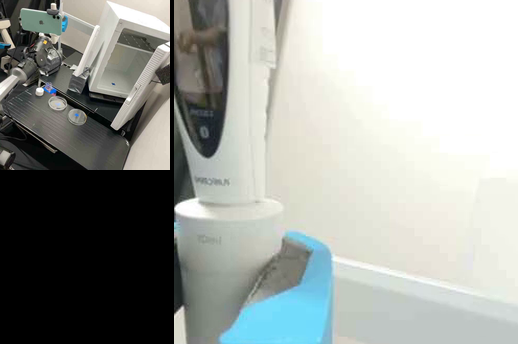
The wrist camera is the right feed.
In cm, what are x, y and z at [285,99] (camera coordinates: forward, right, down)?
(102.7, -13.2, -15.8)

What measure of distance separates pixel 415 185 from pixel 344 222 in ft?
0.57

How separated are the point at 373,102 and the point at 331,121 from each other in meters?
0.10

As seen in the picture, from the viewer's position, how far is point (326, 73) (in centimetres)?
98.8

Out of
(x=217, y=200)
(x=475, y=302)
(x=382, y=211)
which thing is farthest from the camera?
(x=382, y=211)

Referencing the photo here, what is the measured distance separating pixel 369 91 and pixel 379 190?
205 mm

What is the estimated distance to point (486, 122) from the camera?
2.787ft

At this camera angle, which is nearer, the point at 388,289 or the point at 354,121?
the point at 388,289

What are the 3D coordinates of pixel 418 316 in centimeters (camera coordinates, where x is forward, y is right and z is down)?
(29.0, 4.7, 9.5)

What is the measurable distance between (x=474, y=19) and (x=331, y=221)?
0.49 metres

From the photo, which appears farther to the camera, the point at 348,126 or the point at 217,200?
the point at 348,126

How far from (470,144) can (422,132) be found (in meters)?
0.10

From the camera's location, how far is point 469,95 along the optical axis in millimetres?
866

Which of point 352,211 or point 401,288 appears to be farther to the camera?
point 352,211

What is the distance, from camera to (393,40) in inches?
36.55

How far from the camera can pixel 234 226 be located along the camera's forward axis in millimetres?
107

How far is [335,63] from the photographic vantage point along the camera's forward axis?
3.214 ft

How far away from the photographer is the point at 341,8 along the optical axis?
3.222 ft

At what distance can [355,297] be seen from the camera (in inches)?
12.12

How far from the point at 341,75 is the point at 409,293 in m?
0.74

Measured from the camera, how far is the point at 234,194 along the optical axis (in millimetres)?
112

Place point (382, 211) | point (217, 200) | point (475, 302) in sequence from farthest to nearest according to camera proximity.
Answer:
point (382, 211), point (475, 302), point (217, 200)

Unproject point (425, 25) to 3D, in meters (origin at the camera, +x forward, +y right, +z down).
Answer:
(0.899, 0.155, -0.283)
